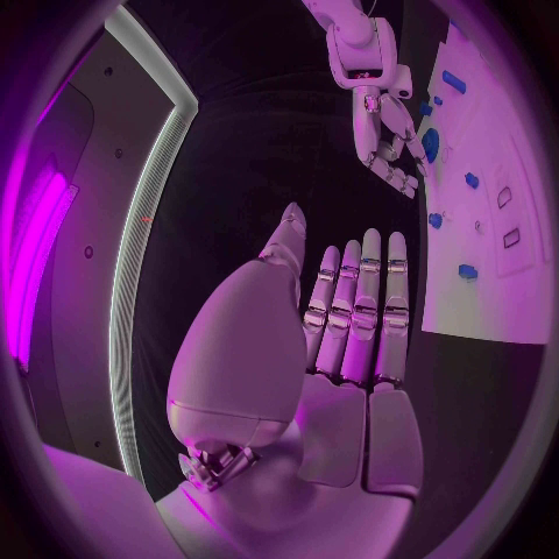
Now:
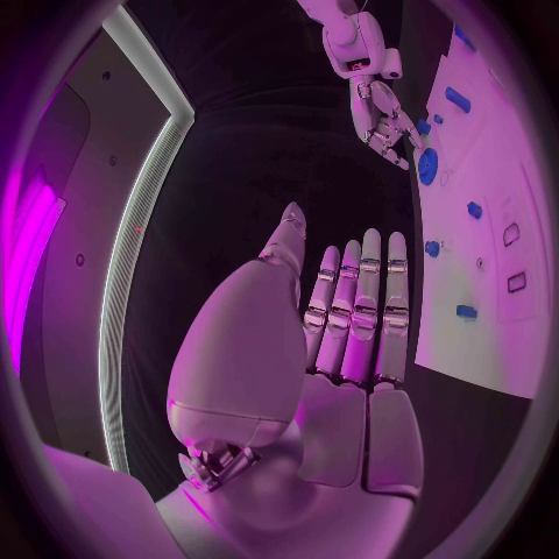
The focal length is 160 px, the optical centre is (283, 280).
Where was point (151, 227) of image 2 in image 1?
[159, 217]
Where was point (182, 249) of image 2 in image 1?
[190, 236]
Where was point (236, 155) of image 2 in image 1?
[242, 142]
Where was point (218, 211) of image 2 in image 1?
[226, 196]
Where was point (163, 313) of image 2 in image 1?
[173, 299]
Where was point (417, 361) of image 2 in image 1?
[423, 328]
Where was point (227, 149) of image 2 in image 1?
[233, 136]
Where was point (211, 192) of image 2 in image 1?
[218, 179]
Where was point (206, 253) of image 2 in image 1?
[215, 237]
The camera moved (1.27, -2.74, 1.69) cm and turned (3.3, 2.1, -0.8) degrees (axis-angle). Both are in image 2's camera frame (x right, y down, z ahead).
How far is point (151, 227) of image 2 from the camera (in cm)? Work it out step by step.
In image 1: (159, 217)
Lens distortion: too large to triangulate
Depth ~ 99.4 cm
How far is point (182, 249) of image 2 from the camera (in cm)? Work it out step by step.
In image 1: (190, 236)
Lens distortion: too large to triangulate
Depth ~ 81.6 cm
